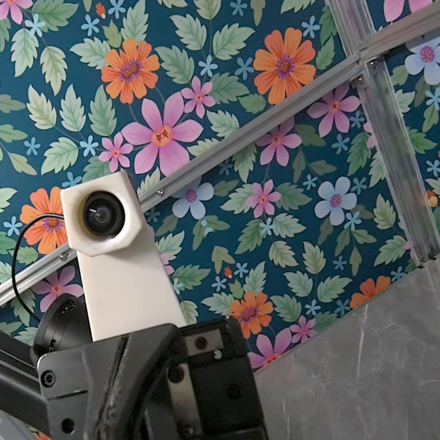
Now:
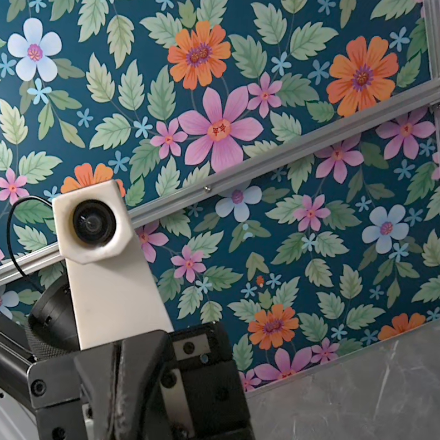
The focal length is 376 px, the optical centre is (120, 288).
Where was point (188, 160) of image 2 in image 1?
[138, 169]
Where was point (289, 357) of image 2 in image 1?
[271, 342]
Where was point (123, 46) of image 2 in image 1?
[58, 74]
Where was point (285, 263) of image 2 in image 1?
[248, 250]
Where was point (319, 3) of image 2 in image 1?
[232, 7]
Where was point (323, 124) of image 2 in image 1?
[258, 114]
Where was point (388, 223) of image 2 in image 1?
[337, 196]
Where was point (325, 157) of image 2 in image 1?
[266, 144]
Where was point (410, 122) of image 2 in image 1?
[336, 99]
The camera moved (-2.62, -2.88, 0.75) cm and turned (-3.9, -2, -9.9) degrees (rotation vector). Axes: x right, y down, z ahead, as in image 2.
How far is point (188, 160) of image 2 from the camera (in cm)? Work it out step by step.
Match in image 1: (138, 169)
Lens distortion: small, but non-square pixels can throw off triangulation
Depth ≈ 68.0 cm
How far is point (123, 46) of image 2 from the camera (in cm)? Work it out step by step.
Match in image 1: (58, 74)
Lens distortion: small, but non-square pixels can throw off triangulation
Depth ≈ 62.7 cm
